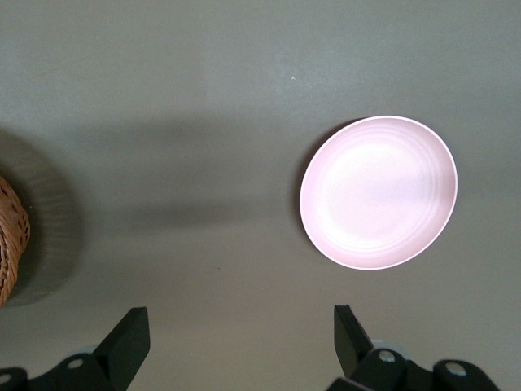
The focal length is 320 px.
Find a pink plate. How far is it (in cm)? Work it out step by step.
Pixel: (378, 191)
Edges: (320, 250), (436, 134)
Apparent size = sqrt((436 - 320)^2 + (250 - 134)^2) = 164 px
Physical size: about 20.0 cm
Depth = focal length * physical size / apparent size = 320 * 20.0 / 164 = 39.0 cm
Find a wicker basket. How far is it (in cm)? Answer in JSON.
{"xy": [15, 231], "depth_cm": 34.7}
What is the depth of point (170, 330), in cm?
45.5
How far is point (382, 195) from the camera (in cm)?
40.8
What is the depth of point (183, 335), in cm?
45.9
